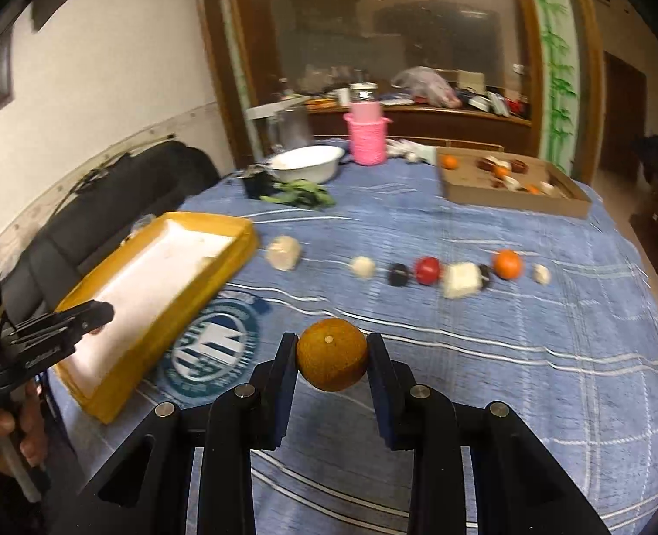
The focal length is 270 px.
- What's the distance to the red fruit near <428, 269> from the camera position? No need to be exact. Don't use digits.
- ten inches
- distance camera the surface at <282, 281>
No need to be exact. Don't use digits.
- twelve inches
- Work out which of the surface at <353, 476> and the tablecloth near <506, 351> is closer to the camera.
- the surface at <353, 476>
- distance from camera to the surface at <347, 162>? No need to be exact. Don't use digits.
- twenty-three inches
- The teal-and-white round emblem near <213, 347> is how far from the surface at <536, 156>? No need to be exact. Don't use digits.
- forty-one inches
